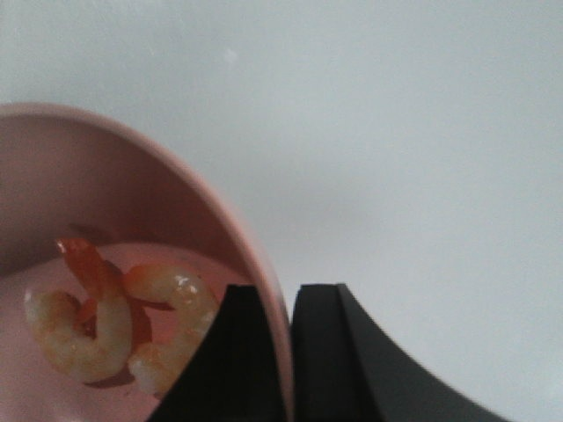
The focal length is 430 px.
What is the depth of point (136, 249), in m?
0.15
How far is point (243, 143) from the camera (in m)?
0.20
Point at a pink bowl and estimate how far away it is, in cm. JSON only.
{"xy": [81, 175], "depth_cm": 13.6}
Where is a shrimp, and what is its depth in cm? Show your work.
Position in the image: (91, 360)
Edge pixels: (29, 324), (125, 297)
Apparent size = sqrt((125 - 29)**2 + (324 - 297)**2) = 100 px
Actual size ~ 3.3 cm
Distance from the camera = focal length * actual size / apparent size = 430 * 3.3 / 100 = 14.2 cm
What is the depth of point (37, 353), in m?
0.15
